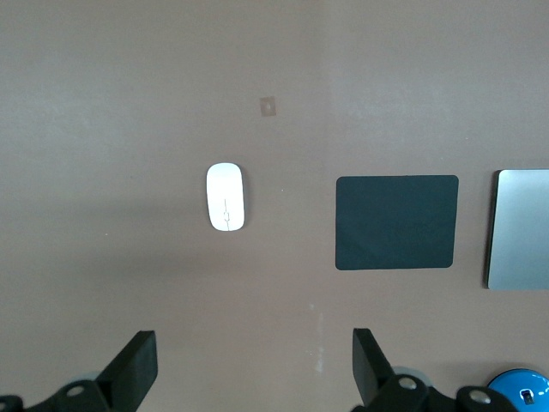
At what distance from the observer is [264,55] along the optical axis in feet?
1.706

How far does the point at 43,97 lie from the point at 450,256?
0.728m

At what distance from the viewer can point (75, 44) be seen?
1.685 ft

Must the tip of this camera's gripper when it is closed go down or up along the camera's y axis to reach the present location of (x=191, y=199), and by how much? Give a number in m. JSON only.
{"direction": "up", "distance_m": 0.079}

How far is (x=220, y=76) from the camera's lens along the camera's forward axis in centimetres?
52.5

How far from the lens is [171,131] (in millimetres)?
538

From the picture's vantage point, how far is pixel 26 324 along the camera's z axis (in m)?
0.591

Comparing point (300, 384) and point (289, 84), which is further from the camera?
point (300, 384)

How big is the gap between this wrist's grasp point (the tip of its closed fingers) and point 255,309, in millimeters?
444

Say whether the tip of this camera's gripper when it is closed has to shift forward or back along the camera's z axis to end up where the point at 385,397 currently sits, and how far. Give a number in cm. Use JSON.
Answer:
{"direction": "back", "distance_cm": 6.7}

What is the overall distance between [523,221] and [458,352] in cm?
26.4

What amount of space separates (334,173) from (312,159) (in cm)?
4.4

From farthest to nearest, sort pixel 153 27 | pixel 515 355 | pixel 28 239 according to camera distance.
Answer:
pixel 515 355 > pixel 28 239 > pixel 153 27

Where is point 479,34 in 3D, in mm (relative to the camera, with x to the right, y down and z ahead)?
(318, -275, 519)

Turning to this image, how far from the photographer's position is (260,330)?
0.598 meters

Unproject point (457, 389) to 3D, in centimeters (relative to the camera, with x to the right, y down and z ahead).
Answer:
(34.2, 34.0, 62.4)

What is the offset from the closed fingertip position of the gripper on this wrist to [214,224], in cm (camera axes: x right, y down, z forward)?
(-9.4, -3.8, 38.7)

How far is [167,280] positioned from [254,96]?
0.345 m

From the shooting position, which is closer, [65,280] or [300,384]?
[65,280]

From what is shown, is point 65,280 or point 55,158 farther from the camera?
point 65,280

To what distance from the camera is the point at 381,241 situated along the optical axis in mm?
573

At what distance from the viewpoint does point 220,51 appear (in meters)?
0.518

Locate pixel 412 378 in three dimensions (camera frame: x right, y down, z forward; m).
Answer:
(0.043, 0.054, 0.106)

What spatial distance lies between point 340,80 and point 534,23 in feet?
1.026

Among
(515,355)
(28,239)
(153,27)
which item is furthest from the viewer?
(515,355)

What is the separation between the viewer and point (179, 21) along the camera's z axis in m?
0.510

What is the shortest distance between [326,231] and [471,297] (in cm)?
29.2
